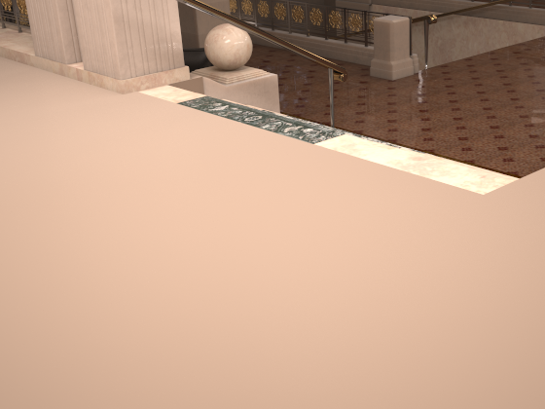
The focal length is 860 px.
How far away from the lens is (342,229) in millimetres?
4849

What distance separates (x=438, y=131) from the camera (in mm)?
9674

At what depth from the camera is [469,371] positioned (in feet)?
11.2

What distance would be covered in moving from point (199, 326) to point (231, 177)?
199 cm

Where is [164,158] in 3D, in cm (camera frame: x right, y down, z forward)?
(-76, -33, 625)

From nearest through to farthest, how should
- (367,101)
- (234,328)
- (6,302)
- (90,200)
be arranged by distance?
1. (234,328)
2. (6,302)
3. (90,200)
4. (367,101)

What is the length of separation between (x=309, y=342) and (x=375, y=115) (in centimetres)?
702

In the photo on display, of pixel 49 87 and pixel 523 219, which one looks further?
pixel 49 87

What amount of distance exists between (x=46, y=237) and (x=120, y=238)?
0.44 metres

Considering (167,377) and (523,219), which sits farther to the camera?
(523,219)

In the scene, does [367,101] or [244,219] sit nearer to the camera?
[244,219]

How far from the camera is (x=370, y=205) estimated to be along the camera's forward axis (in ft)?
16.9

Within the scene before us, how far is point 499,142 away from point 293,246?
203 inches

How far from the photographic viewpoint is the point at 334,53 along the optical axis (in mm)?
13472

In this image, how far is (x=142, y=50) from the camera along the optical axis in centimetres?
812

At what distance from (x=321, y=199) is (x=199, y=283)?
1253 mm

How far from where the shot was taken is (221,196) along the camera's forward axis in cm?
547

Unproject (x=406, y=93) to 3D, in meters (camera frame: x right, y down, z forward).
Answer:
(1.77, -1.46, 11.30)

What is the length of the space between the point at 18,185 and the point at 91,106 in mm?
1980

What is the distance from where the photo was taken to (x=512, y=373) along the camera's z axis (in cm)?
337

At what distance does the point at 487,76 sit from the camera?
470 inches

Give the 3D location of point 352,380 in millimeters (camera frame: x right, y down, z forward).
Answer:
(324, 709, 3420)

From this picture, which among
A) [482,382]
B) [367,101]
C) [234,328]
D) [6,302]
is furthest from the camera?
[367,101]
